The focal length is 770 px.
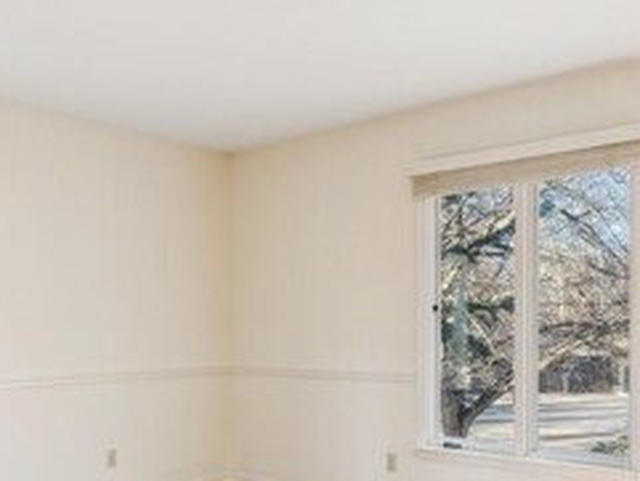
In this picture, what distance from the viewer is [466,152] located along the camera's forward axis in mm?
4536

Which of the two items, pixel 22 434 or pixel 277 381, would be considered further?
pixel 277 381

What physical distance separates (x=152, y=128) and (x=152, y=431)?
2.03m

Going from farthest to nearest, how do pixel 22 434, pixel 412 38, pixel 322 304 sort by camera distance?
1. pixel 322 304
2. pixel 22 434
3. pixel 412 38

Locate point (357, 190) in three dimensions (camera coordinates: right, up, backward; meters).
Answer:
(0.24, 0.30, -5.11)

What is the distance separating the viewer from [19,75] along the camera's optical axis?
4108 mm

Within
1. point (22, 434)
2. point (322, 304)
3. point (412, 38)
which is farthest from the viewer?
point (322, 304)

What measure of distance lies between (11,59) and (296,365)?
2.63 meters

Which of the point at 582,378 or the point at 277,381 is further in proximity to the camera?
the point at 277,381

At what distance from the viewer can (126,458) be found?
16.2 feet

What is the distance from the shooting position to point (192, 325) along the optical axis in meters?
5.53

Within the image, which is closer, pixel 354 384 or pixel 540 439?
pixel 540 439

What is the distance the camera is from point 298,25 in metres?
3.50

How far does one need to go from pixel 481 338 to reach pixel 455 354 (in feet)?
0.69

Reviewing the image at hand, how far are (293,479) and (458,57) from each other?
9.80 ft

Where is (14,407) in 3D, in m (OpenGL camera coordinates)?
(-1.79, -0.99, -4.38)

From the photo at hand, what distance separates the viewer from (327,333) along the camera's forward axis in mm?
5169

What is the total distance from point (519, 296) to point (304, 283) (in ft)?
5.25

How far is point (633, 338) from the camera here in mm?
3863

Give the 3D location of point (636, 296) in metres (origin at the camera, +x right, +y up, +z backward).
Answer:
(1.58, -0.30, -3.88)

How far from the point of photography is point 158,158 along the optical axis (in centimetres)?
542

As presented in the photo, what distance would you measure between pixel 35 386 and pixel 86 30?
7.00ft

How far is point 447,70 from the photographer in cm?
412
